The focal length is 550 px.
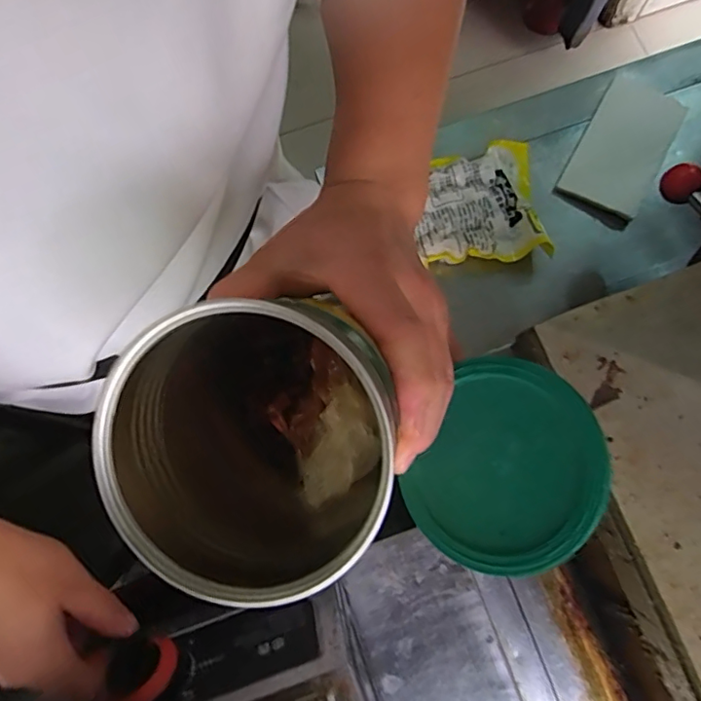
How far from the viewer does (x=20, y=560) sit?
1.108 ft

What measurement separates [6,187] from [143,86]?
0.065 meters

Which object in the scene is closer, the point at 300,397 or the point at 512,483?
the point at 512,483

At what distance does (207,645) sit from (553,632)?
0.977ft

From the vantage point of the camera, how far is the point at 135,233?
0.827ft

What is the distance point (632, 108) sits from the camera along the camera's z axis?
0.607 metres

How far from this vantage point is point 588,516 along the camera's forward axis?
231 mm

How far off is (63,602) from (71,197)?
0.262 m

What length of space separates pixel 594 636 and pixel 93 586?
1.368ft

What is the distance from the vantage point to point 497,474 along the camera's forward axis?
10.26 inches

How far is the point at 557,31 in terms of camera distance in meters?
1.553

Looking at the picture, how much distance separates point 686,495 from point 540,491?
167 mm

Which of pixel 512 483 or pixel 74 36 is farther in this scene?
pixel 512 483

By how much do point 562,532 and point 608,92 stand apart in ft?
1.855

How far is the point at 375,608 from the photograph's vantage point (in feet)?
1.574

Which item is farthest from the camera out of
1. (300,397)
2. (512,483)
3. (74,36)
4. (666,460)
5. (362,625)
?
(362,625)

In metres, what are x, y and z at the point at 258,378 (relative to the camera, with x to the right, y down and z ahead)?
(-0.054, 0.016, 0.321)

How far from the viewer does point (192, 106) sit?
223mm

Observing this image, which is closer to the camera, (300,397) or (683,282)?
(300,397)

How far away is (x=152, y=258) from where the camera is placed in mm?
265

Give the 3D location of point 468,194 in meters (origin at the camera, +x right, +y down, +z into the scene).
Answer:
(0.120, -0.158, 0.555)

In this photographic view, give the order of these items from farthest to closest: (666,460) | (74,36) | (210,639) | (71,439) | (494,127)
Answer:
(71,439) > (494,127) > (210,639) > (666,460) > (74,36)

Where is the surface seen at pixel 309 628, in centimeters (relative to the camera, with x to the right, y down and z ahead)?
(-3.0, 20.1, 39.8)
